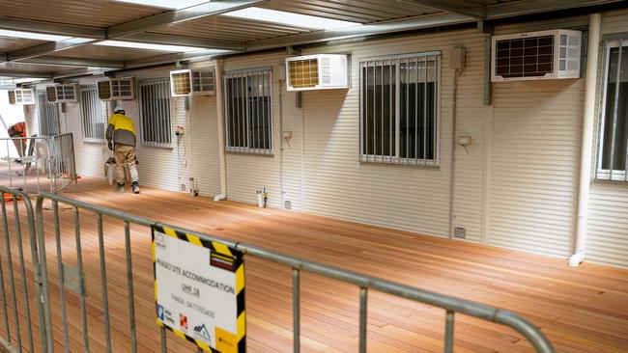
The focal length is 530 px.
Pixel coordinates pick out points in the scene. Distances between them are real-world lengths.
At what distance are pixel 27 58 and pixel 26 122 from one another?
863 centimetres

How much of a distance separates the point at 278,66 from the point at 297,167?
1635mm

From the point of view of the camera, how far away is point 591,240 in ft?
18.2

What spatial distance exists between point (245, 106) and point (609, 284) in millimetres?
6271

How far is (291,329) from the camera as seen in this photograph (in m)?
4.07

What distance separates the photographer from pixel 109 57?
10562 mm

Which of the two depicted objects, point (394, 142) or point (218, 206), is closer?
point (394, 142)

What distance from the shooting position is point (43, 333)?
3145 millimetres

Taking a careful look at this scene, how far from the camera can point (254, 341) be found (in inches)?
150

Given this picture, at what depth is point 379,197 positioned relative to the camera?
7434 mm

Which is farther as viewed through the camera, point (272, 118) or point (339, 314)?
point (272, 118)

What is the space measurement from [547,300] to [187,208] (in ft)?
20.1

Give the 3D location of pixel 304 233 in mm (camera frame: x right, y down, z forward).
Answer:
(-122, 767, 7109)

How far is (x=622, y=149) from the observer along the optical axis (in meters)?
5.35

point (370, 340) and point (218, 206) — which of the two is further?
point (218, 206)

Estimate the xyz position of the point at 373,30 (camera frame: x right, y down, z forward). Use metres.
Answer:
(0.77, -1.89, 6.88)

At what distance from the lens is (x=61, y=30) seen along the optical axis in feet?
22.4

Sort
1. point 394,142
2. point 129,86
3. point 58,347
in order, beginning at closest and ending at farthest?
point 58,347, point 394,142, point 129,86

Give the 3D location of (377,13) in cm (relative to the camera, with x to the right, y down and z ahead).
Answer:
(75, -194, 634)

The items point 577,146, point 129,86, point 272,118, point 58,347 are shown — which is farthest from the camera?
point 129,86

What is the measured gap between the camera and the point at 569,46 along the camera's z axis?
17.3ft

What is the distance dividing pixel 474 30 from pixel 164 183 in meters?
7.51

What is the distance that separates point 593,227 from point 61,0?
5979 mm
